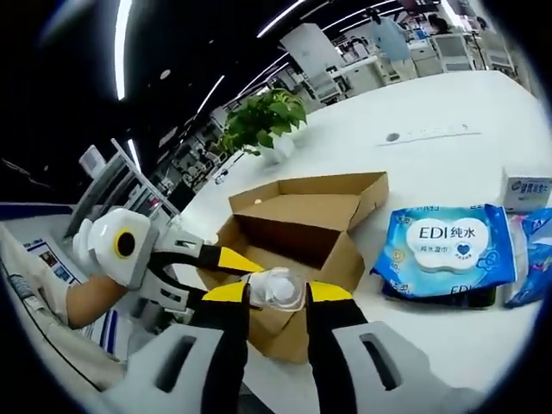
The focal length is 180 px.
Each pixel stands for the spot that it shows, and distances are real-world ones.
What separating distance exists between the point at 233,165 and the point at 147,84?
2818 millimetres

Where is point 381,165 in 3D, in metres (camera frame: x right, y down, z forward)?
(0.227, -0.084, 0.342)

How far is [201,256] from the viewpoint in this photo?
165mm

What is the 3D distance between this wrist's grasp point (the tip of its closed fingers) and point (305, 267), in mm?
173

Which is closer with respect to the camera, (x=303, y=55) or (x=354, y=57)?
(x=354, y=57)

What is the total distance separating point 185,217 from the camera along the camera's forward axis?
49.32 inches

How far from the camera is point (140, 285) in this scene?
0.447ft

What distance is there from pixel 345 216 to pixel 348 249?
0.05 metres

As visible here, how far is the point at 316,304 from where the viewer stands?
0.258 ft

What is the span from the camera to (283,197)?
1.458 feet

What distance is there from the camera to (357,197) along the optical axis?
308mm

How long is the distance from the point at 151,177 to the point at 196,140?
208.0 centimetres

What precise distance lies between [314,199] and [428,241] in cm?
23.7

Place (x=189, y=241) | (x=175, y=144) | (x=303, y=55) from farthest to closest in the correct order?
1. (x=175, y=144)
2. (x=303, y=55)
3. (x=189, y=241)

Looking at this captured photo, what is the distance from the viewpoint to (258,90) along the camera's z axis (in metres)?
5.22

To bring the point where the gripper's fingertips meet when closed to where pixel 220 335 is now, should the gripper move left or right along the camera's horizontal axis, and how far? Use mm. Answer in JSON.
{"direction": "left", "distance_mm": 33}

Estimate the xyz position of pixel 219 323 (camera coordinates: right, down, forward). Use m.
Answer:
(-0.024, 0.050, 0.062)

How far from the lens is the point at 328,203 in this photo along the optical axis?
304mm

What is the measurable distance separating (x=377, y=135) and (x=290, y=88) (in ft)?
19.18

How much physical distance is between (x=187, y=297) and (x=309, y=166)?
0.50 metres

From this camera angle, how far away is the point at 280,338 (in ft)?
0.44

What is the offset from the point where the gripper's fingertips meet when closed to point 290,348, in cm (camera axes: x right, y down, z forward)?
(0.2, 8.9, 1.2)

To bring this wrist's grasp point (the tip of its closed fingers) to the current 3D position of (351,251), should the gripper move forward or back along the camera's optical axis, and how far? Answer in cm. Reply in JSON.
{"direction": "forward", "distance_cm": 6.2}

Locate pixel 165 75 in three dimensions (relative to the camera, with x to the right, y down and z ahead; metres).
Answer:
(-2.129, -2.448, 2.318)

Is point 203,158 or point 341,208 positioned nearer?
point 341,208

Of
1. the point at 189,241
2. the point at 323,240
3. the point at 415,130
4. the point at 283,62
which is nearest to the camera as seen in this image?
the point at 189,241

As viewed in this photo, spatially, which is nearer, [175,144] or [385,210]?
[385,210]
